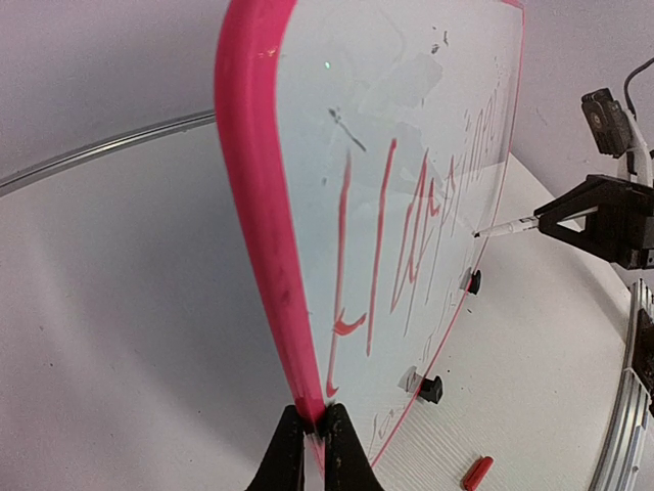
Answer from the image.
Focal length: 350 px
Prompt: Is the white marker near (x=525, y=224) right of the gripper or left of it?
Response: Relative to the end effector, the white marker near (x=525, y=224) falls on the right.

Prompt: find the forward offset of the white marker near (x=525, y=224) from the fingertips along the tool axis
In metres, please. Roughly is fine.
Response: The axial distance from the jaws to the white marker near (x=525, y=224) is 0.17 m.

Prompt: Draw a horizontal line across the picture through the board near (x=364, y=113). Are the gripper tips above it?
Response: No.

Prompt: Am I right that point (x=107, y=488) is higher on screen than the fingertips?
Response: No.

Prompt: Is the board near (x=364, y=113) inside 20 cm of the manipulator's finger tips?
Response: yes

